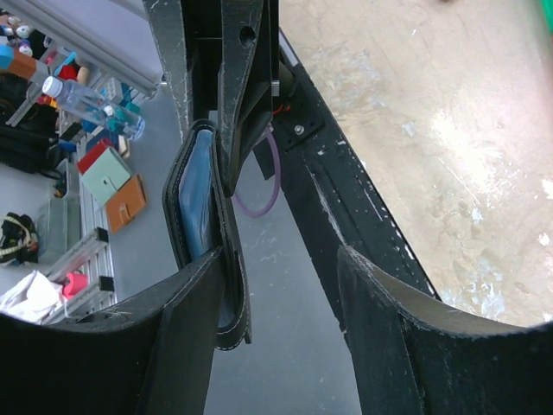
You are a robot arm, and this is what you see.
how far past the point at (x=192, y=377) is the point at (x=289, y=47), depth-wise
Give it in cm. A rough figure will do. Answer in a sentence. Relative to the point at (x=192, y=377), the point at (x=289, y=47) is further back by 45 cm.
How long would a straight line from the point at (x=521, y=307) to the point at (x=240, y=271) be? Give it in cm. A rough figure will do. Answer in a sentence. A string stretched from the point at (x=521, y=307) to the point at (x=240, y=271) would measure 29 cm.
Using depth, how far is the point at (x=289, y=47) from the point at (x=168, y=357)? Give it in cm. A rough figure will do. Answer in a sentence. In the real scene, the point at (x=289, y=47) and the point at (x=168, y=357) are separated by 55 cm, point to point.
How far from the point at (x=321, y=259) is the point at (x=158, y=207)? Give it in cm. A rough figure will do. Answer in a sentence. From the point at (x=158, y=207) to the point at (x=321, y=259) it is 35 cm.
